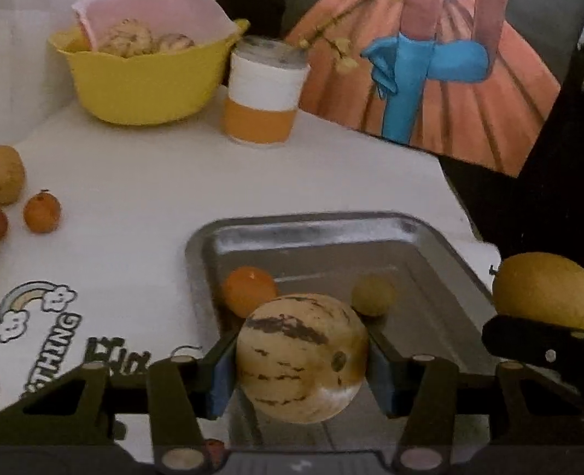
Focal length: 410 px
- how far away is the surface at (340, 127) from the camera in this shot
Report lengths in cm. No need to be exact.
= 53
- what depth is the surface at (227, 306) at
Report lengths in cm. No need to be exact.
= 23
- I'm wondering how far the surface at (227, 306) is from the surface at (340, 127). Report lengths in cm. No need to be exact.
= 37
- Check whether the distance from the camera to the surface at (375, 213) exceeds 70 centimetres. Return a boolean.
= false
